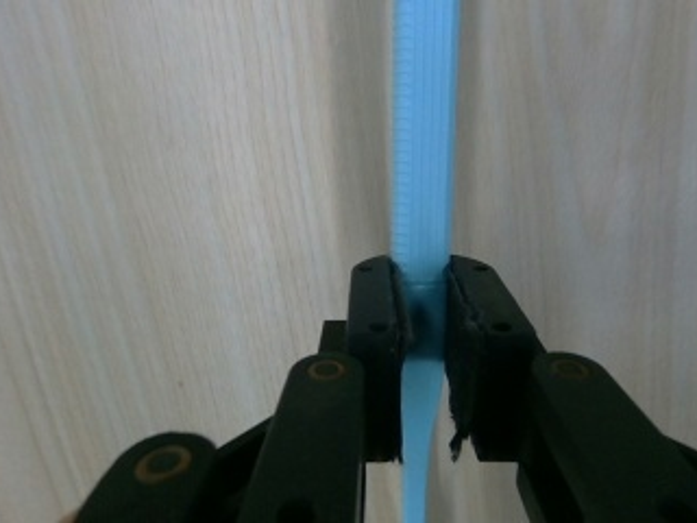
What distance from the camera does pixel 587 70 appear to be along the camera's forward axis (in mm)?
112

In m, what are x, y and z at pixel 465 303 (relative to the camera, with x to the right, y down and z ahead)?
(0.020, 0.007, 0.079)

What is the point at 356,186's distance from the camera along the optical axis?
0.12m

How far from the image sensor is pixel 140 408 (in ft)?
0.46

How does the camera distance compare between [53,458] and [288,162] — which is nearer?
[288,162]

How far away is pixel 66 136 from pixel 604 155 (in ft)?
0.45

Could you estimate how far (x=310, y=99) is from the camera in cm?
11.7

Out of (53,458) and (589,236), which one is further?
(53,458)

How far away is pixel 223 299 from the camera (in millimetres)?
131

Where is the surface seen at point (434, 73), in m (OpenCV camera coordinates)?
(0.015, -0.033, 0.081)

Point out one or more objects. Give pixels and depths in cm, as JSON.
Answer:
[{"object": "thin light-blue ribbed strip", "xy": [421, 142], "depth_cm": 8.3}]

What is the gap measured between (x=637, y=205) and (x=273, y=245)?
9.6 centimetres

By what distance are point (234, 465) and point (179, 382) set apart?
3.24 inches

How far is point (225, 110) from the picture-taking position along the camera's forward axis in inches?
4.70

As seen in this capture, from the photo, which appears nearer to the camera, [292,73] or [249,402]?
[292,73]

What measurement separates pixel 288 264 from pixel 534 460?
0.08 metres

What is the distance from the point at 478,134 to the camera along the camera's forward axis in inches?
4.61

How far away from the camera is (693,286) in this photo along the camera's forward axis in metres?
0.12
